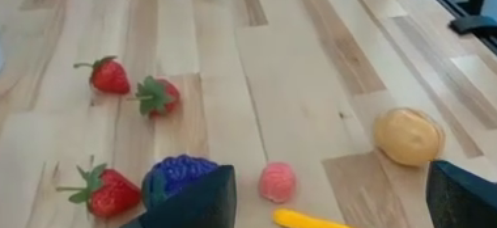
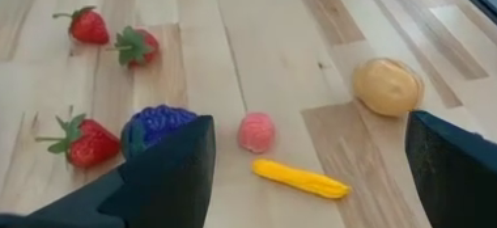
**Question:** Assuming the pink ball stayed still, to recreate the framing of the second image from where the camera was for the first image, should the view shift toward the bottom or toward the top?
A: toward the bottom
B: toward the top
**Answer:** A

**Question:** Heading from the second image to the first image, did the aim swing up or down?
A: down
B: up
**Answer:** B

